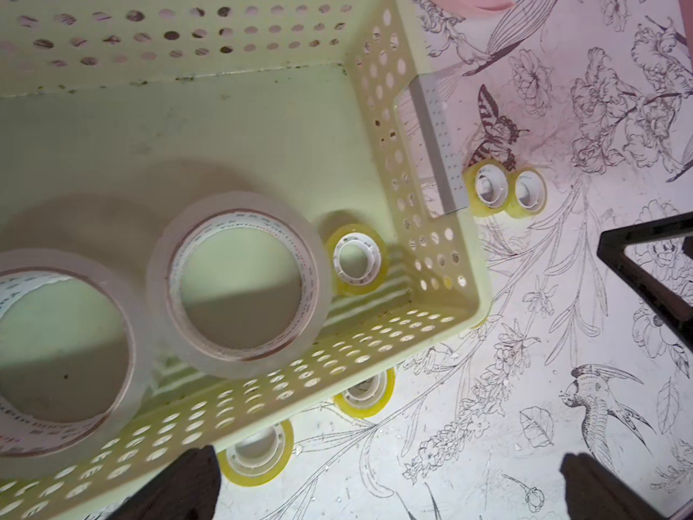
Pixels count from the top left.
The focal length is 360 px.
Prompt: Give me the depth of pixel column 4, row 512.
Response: 17.3 cm

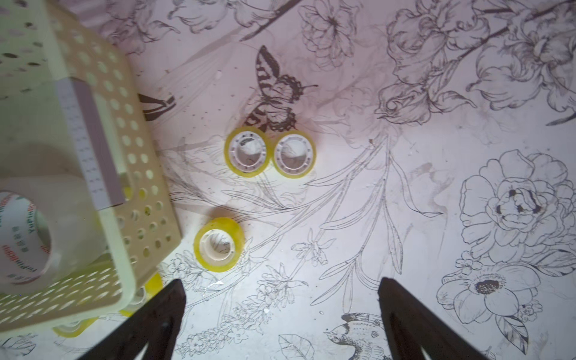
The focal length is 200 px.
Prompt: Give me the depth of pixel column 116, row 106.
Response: 17.1 cm

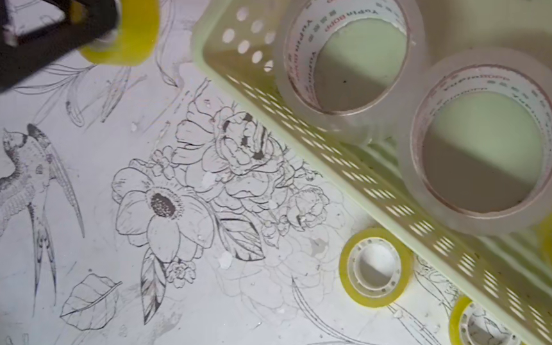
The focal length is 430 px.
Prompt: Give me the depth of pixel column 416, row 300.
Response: 27.0 cm

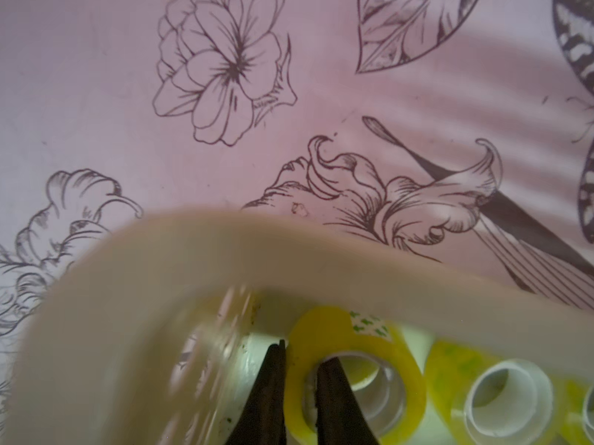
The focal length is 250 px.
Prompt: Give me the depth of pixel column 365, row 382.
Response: 10.3 cm

